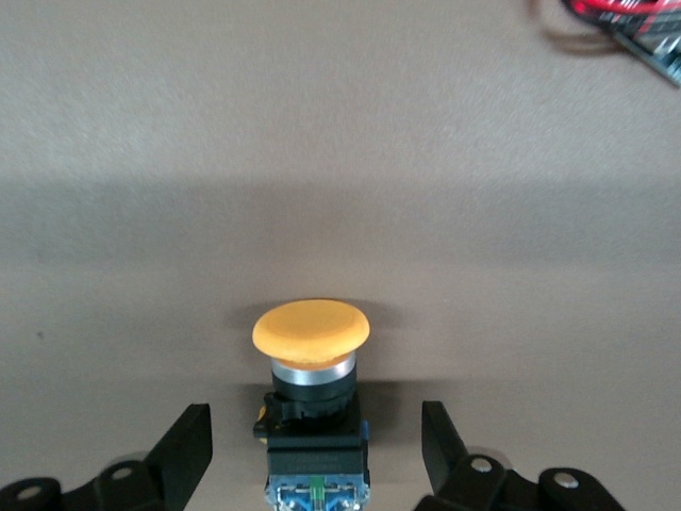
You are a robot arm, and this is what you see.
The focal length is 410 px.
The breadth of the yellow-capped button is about 4 centimeters.
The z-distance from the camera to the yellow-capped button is 14 centimeters.
